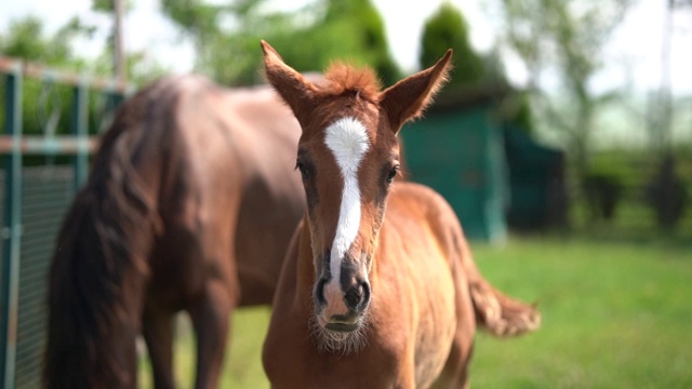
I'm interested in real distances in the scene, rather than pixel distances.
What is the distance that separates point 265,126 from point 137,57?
3.27 meters

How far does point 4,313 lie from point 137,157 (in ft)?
4.09

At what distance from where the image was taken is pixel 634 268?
44.0 ft

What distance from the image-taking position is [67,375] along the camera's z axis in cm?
446

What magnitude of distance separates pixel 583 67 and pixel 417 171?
7511mm

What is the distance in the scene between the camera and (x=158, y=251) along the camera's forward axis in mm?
5301

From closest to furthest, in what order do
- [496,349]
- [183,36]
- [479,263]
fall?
[496,349]
[183,36]
[479,263]

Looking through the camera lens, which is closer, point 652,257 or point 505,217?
point 652,257

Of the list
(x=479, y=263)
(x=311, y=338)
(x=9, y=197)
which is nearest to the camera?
(x=311, y=338)

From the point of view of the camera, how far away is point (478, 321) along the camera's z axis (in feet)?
16.6

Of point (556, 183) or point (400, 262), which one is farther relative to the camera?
point (556, 183)

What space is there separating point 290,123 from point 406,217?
2.72 m

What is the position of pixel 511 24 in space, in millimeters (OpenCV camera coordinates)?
(4289, -4401, 25109)

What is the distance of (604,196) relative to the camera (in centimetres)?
2206

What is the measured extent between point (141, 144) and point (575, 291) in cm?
727

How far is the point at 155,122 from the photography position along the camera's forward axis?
222 inches

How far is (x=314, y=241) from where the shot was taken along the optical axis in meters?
3.39

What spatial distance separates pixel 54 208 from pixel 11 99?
5.06 feet

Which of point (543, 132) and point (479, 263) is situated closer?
point (479, 263)

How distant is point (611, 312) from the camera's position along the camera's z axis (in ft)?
32.8

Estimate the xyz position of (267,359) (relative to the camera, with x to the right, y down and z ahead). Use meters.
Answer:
(-0.29, 0.62, 3.63)

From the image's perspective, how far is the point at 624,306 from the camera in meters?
10.3

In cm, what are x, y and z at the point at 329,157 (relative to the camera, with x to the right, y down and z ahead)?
(-6, -13, 328)
